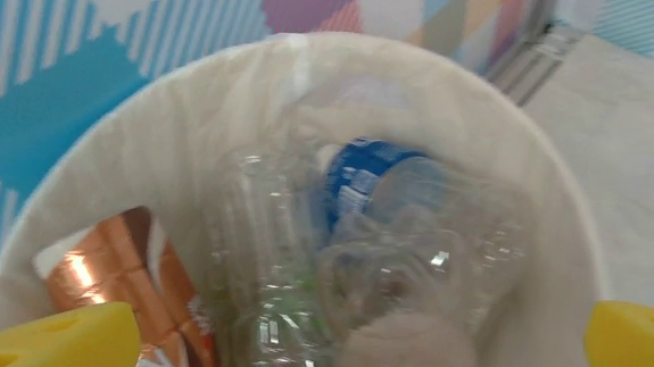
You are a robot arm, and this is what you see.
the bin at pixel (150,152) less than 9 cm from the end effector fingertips no
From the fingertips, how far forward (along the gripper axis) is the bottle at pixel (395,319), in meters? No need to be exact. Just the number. 0.09
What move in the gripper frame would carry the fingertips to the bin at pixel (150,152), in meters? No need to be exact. left by 0.12, down by 0.04, forward by 0.17
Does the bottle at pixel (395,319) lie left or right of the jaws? right
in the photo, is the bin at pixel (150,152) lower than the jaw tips no
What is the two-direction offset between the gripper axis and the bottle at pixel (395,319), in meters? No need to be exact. right by 0.02, down by 0.09
